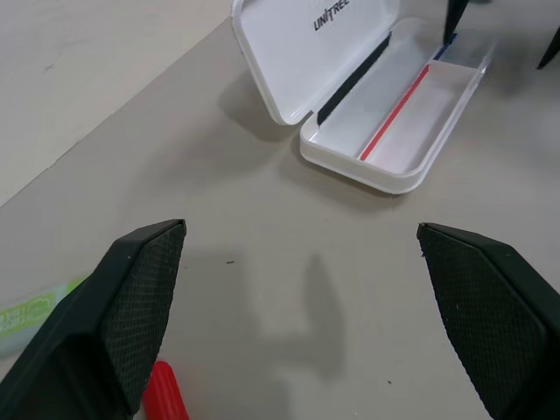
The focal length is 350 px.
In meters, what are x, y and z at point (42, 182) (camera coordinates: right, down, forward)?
(-0.223, -0.028, 0.321)

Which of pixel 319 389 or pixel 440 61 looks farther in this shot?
pixel 440 61

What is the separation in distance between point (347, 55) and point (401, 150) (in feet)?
0.29

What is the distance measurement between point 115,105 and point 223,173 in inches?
7.43

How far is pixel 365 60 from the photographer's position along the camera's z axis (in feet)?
0.93

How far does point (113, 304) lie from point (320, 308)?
0.520ft

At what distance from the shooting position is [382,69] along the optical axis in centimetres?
30.2

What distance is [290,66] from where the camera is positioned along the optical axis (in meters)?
0.24

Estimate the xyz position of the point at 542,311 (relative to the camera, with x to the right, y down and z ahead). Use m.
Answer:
(0.046, 0.017, 0.060)

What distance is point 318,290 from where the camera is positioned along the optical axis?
21.1 centimetres

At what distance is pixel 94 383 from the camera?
0.06 metres

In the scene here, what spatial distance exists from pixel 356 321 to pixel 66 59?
1.519 ft

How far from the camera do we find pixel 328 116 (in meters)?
0.27

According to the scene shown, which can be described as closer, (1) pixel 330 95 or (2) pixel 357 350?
(2) pixel 357 350

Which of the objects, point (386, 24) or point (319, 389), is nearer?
point (319, 389)

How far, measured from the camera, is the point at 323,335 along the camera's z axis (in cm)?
19.6

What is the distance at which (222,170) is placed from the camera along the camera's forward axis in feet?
0.91

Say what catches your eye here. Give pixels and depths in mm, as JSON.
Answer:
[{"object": "red cap", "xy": [161, 395], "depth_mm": 172}]
